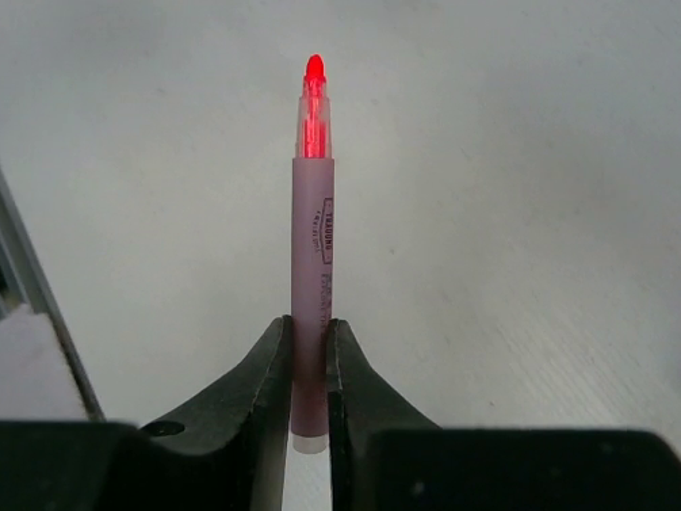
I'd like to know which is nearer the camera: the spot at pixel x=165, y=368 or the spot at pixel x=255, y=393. spot at pixel x=255, y=393
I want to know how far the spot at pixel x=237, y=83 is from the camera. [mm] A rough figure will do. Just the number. 356
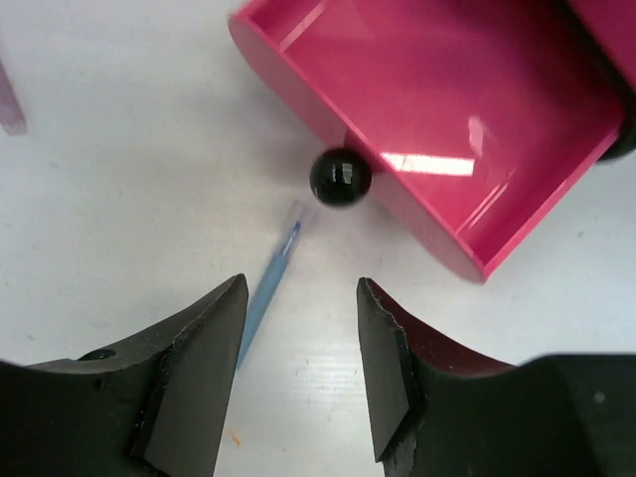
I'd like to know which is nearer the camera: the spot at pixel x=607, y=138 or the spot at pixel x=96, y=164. spot at pixel x=607, y=138
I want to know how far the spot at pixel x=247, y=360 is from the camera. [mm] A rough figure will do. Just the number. 254
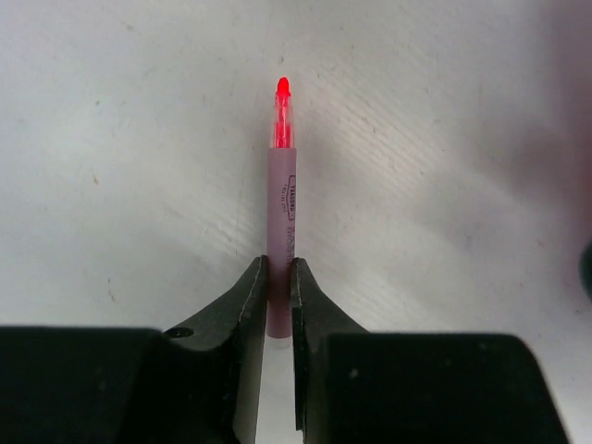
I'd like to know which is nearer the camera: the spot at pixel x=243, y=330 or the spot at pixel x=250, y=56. spot at pixel x=243, y=330
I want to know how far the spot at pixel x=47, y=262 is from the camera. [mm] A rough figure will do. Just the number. 174
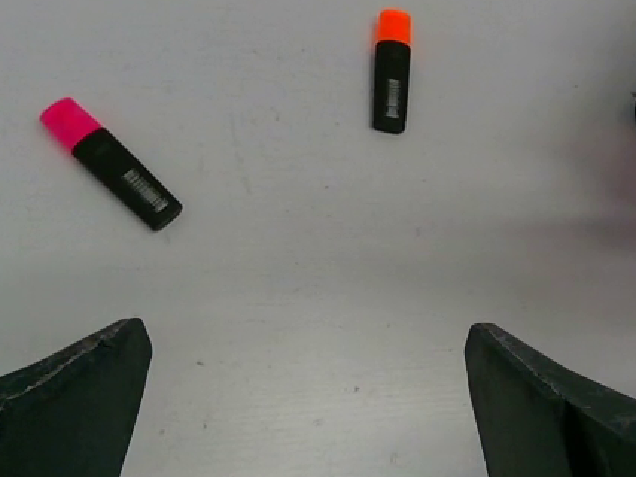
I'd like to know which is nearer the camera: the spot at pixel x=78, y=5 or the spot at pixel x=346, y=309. spot at pixel x=346, y=309
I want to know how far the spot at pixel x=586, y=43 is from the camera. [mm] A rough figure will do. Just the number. 515
